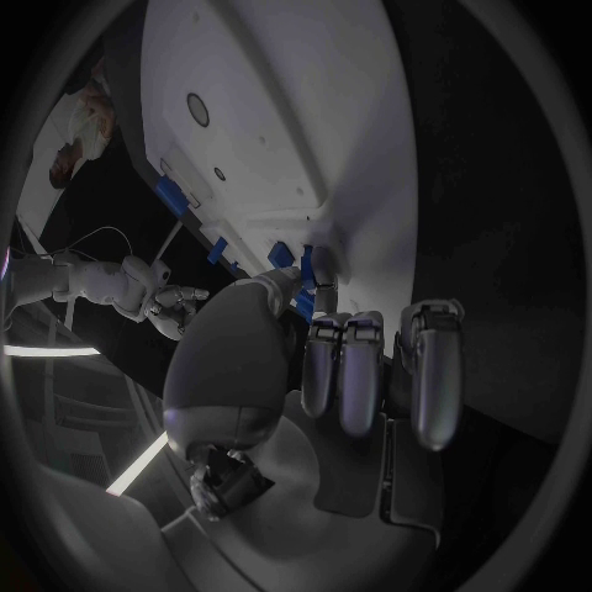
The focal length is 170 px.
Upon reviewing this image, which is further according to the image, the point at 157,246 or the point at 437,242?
the point at 157,246

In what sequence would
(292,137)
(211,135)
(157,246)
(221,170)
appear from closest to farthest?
(292,137) < (211,135) < (221,170) < (157,246)

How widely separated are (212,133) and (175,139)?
0.316 feet

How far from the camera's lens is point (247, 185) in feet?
0.368

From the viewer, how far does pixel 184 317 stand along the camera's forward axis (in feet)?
1.080

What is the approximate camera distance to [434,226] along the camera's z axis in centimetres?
6.3

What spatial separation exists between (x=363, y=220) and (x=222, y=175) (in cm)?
11.6

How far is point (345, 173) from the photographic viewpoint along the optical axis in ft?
0.239

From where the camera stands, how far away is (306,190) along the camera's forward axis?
3.33 inches

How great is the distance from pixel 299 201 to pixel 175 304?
35.8 cm

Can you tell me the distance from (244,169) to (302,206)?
4.7 centimetres

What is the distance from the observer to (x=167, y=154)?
0.404 ft

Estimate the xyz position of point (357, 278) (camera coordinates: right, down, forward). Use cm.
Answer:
(5.1, -1.3, 13.8)

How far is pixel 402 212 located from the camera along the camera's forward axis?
0.069m

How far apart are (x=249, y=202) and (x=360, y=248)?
95mm

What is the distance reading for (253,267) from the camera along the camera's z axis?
274 millimetres

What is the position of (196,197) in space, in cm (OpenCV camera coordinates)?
(-11.9, -9.2, 16.1)

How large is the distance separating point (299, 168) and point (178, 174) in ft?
0.528

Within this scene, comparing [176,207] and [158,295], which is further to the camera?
[158,295]

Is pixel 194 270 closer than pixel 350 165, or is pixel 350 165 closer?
pixel 350 165

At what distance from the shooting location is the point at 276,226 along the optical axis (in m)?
0.140

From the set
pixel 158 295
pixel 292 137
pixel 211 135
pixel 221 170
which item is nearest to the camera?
pixel 292 137

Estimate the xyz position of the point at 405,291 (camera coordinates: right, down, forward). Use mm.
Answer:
(79, -3, 109)
